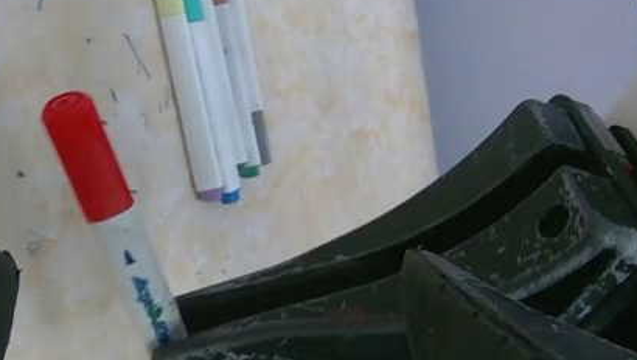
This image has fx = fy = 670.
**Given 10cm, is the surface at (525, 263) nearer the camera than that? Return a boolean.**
False

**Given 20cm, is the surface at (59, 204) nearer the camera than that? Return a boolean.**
False

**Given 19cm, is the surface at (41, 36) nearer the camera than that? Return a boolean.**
False

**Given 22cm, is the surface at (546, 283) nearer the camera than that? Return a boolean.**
True

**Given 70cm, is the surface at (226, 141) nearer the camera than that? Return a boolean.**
True

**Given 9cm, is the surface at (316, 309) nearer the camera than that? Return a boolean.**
False

